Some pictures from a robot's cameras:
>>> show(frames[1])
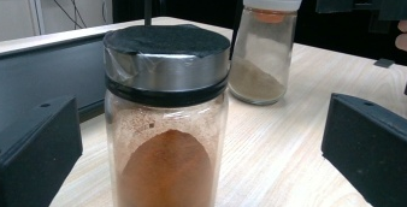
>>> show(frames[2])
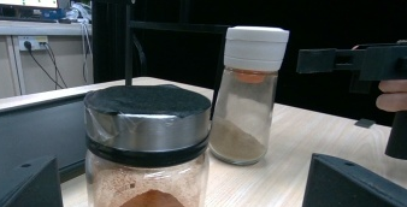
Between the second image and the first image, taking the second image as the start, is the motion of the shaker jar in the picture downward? No.
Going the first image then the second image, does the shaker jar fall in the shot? Yes.
